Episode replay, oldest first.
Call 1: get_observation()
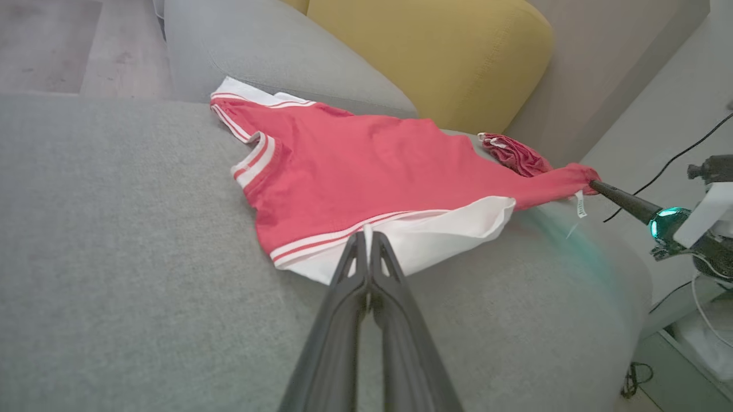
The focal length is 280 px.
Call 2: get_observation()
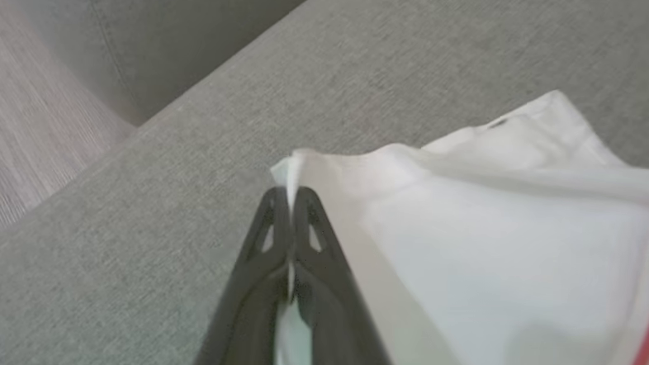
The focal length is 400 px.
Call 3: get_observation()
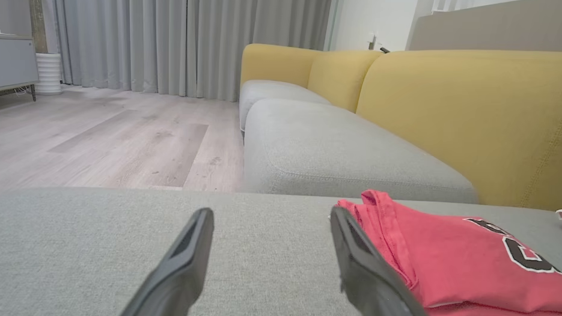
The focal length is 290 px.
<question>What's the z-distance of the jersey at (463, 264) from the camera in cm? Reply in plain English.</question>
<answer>It's about 25.0 cm away.</answer>
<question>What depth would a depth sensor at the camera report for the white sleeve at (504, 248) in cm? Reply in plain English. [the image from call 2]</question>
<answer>Estimated at 12.1 cm.</answer>
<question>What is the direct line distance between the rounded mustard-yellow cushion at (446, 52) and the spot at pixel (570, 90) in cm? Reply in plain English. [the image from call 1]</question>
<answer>Close to 39.0 cm.</answer>
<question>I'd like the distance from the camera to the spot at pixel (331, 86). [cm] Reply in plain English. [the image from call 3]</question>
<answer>210.1 cm or so.</answer>
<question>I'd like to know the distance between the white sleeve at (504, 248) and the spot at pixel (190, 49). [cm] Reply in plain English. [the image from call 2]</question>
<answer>~26.4 cm</answer>
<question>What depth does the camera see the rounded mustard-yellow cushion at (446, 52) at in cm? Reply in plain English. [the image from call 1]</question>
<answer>76.6 cm from the camera.</answer>
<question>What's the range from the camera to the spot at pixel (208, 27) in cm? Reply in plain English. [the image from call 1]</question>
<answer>Depth: 62.5 cm.</answer>
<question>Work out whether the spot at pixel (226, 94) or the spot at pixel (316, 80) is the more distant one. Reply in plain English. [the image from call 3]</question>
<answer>The more distant is the spot at pixel (226, 94).</answer>
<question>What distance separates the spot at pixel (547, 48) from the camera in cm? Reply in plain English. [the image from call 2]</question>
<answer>Depth: 15.2 cm.</answer>
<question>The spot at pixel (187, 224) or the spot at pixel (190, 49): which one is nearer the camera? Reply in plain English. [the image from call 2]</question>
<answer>The spot at pixel (187, 224) is in front.</answer>
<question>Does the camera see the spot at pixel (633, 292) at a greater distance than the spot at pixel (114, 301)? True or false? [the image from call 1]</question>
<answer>True.</answer>
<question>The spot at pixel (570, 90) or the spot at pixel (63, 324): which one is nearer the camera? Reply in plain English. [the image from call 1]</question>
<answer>Looks like the spot at pixel (63, 324).</answer>
